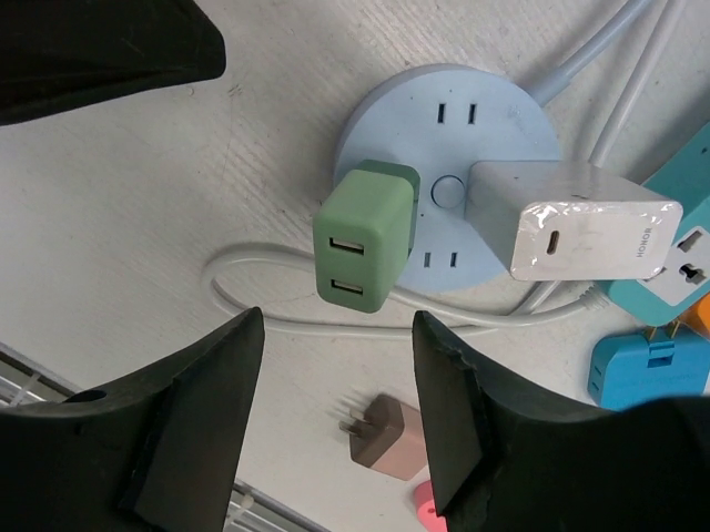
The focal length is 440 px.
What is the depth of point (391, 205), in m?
0.15
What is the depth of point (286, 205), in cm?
22.1
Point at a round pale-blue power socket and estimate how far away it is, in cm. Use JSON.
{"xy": [437, 119], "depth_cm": 17.7}
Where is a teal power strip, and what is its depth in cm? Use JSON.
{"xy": [657, 299], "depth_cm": 20.7}
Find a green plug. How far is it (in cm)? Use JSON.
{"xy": [363, 226], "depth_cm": 13.7}
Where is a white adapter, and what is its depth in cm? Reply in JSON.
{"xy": [560, 221], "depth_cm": 13.9}
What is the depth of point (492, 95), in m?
0.17
